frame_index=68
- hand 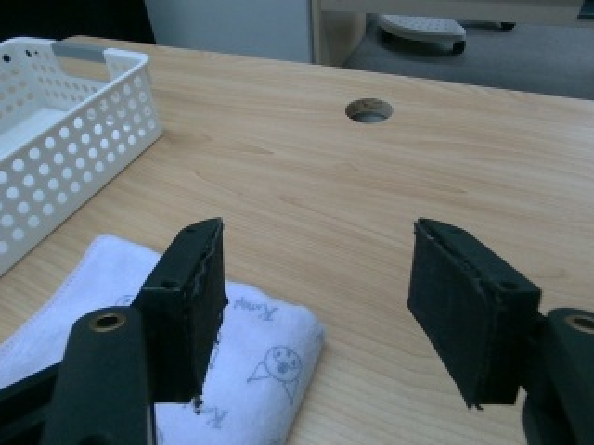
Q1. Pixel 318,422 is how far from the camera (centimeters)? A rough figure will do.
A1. 22

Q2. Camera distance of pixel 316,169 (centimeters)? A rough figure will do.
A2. 37

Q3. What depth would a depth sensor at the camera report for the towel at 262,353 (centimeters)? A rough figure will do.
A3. 21

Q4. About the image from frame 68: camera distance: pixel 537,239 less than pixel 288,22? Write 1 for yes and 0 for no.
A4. 1

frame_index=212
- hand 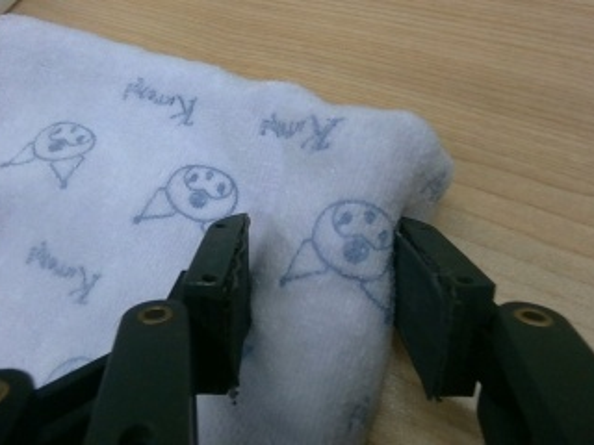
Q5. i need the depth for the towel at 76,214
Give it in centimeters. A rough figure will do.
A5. 11

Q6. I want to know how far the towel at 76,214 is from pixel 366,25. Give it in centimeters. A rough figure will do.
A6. 13

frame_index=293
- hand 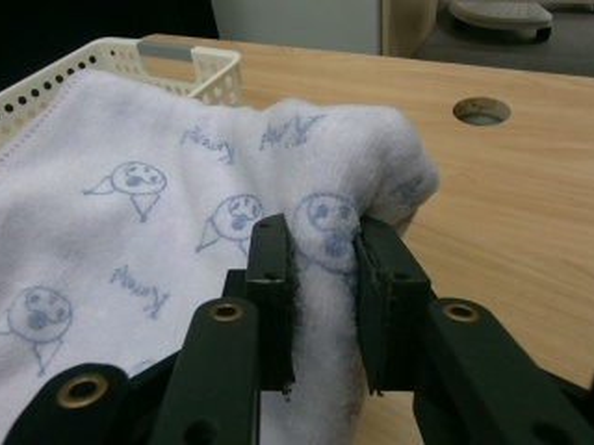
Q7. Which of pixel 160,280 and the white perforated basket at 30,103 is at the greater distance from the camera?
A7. white perforated basket at 30,103

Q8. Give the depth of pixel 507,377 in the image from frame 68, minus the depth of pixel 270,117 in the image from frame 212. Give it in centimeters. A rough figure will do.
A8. -3

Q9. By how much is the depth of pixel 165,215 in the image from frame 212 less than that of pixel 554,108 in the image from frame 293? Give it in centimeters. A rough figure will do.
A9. 26

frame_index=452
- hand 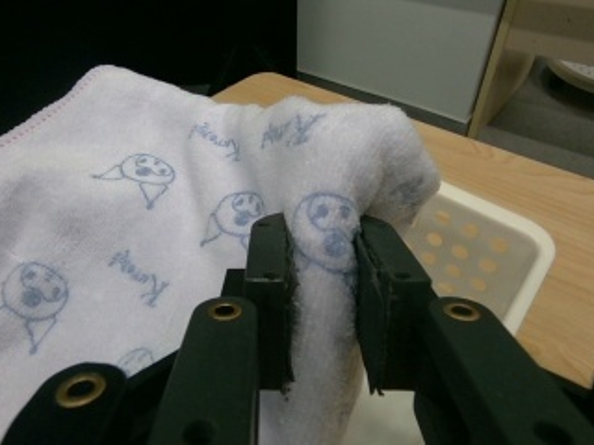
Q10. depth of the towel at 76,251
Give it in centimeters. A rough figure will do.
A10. 12

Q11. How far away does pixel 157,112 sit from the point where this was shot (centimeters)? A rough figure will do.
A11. 17

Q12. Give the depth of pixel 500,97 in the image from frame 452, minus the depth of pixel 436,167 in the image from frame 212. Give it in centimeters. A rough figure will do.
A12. 133

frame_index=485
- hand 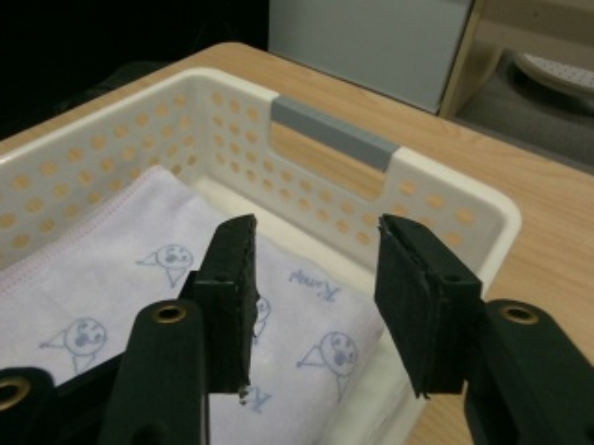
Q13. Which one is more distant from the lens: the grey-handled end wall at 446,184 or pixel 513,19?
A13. pixel 513,19

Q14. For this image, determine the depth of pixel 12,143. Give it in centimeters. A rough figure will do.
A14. 33

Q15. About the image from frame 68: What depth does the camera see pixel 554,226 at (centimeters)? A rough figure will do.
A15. 30

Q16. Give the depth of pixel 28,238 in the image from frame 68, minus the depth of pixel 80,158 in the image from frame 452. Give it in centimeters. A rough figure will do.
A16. 16

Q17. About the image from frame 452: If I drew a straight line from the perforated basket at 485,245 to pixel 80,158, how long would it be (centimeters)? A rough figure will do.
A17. 19

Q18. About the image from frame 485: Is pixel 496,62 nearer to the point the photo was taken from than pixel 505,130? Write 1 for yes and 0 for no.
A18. 0

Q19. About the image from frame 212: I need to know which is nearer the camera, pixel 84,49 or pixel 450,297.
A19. pixel 450,297

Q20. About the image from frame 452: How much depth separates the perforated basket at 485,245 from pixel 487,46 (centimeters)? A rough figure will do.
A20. 97

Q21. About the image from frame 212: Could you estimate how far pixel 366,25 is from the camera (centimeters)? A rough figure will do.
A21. 16

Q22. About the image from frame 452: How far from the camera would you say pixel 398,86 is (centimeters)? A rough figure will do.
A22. 139

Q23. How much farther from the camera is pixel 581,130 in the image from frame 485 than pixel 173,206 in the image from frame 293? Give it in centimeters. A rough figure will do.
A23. 128

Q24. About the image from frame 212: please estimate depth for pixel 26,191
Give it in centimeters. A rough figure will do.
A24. 12

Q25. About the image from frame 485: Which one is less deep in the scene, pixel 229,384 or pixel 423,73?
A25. pixel 229,384

